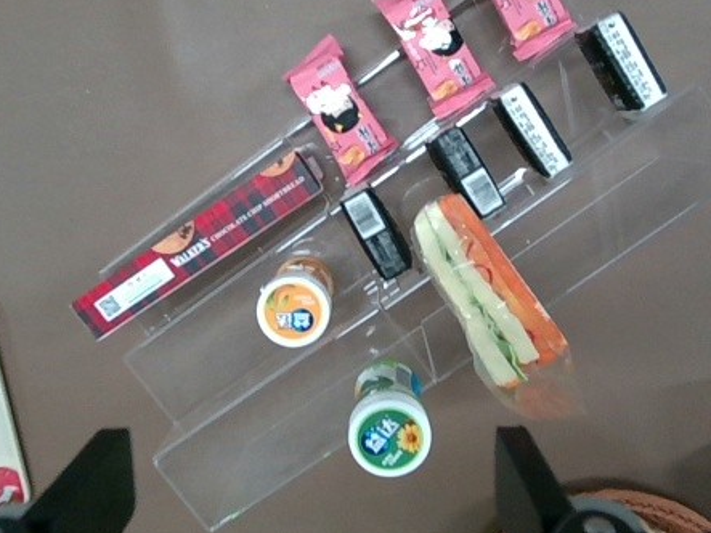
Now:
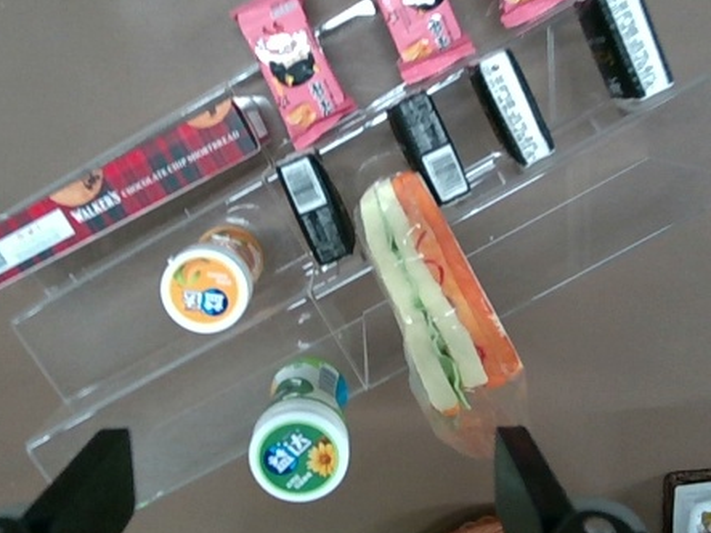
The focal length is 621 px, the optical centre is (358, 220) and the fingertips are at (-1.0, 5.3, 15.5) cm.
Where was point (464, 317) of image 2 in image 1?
[513, 308]
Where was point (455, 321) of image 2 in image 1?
[506, 312]
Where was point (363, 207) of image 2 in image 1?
[417, 227]
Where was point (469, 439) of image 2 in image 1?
[530, 407]
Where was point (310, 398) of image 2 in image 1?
[393, 390]
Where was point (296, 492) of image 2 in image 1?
[390, 468]
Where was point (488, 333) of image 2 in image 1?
[535, 318]
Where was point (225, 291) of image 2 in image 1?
[310, 310]
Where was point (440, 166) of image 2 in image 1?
[477, 186]
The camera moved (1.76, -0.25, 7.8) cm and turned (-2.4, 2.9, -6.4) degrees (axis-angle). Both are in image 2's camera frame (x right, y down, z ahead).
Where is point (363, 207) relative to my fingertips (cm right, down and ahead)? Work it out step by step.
Match in image 1: (417, 227)
Lens distortion: small
With the camera's turn undone = (417, 227) rotated by (2.4, -2.9, 6.4) degrees = (386, 206)
Disparity in x = 386 - 363 = 23 px
Pixels from centre = 386 - 358 = 28 px
Depth = (focal length * move right - pixels from centre * move ahead) / disparity = (621 * 1.76 - 28 * 7.8) / 23 = (1092.96 - 218.4) / 23 = 874.56 / 23 = 38.0 cm
Right of the camera = (x - centre x) * depth / focal length = (363 - 358) * 38.0 / 621 = 0.3 cm
Down from the camera = (y - centre y) * depth / focal length = (207 - 220) * 38.0 / 621 = -0.8 cm
Offset = (right, down, depth) - fingertips = (0.3, -0.8, 38.0) - (-1.0, 5.3, 15.5) = (1.3, -6.1, 22.5) cm
Between the fingers? no
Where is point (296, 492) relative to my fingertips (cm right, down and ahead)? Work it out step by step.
Match in image 1: (390, 468)
Lens distortion: small
With the camera's turn undone = (390, 468) rotated by (2.4, -2.9, 6.4) degrees = (332, 439)
Disparity in y = 439 - 492 = -53 px
Pixels from centre = 439 - 220 = 219 px
Depth = (focal length * move down - pixels from centre * move ahead) / disparity = (621 * (-0.25) - 219 * 7.8) / (-53) = (-155.25 - 1708.2) / (-53) = -1863.45 / (-53) = 35.2 cm
Right of the camera ≈ -3.6 cm
Down from the camera ≈ 15.5 cm
Offset = (right, down, depth) - fingertips = (-3.6, 15.5, 35.2) - (-1.0, 5.3, 15.5) = (-2.6, 10.2, 19.7) cm
Between the fingers? no
